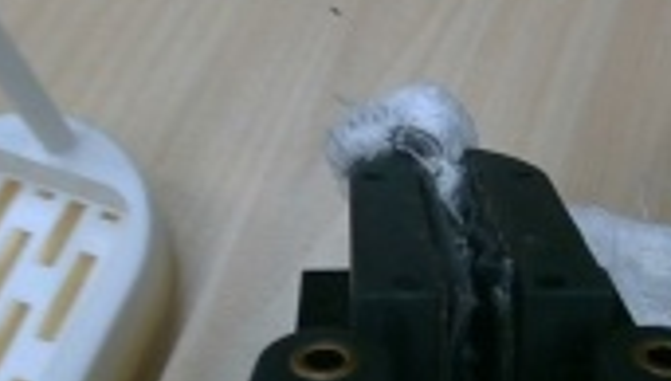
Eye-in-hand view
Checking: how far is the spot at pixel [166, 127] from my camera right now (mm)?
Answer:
233 millimetres
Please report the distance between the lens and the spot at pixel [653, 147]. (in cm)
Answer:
22.3 centimetres
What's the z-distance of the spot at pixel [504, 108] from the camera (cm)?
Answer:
23.1 centimetres
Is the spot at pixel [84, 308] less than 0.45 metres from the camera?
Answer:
yes
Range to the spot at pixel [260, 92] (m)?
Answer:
0.237 metres
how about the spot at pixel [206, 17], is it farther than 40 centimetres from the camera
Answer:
no
